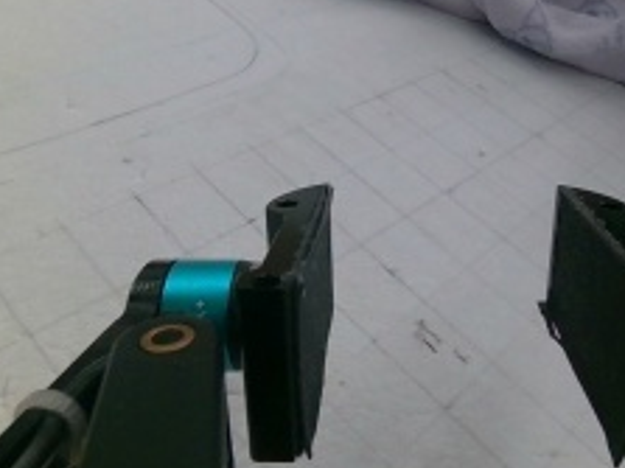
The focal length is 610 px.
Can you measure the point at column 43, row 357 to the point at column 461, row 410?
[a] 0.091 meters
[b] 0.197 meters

[a] 0.091 meters

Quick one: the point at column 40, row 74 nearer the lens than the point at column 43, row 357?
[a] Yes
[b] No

[b] No

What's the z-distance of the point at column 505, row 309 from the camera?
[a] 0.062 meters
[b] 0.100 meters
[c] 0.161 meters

[c] 0.161 meters

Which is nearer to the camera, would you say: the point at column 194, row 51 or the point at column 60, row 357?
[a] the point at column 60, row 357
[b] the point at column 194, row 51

[a] the point at column 60, row 357

